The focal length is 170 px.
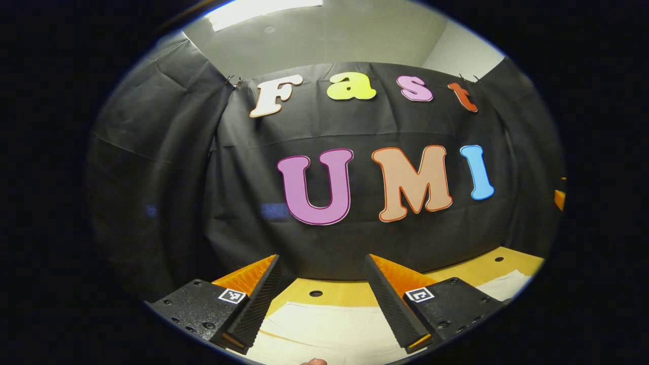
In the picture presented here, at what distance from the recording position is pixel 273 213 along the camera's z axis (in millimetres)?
640

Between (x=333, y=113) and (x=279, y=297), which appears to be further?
(x=333, y=113)

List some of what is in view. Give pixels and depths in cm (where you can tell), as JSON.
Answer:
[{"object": "wooden table", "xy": [350, 295], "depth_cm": 47.7}, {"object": "pale trousers", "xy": [329, 329]}]

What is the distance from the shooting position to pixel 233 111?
27.89 inches

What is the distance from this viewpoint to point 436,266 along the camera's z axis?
0.514 meters

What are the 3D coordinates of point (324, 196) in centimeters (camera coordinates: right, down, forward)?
(-0.1, 4.8, 61.4)

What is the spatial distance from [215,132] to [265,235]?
67.8 centimetres

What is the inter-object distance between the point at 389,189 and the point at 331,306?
0.529 meters

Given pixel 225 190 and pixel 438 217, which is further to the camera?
pixel 225 190

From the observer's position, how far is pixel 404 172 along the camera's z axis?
574 mm

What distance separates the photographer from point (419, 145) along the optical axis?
0.581m

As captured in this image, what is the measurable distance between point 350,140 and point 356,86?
35.5cm

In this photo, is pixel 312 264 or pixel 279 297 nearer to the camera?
pixel 279 297

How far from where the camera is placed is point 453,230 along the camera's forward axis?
1.698ft

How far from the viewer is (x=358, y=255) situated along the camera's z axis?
0.586 meters

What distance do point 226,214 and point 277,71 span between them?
3.267 ft

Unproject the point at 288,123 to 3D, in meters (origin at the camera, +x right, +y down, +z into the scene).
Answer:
(-0.163, -0.317, 0.670)

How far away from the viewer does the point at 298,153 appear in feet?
2.105
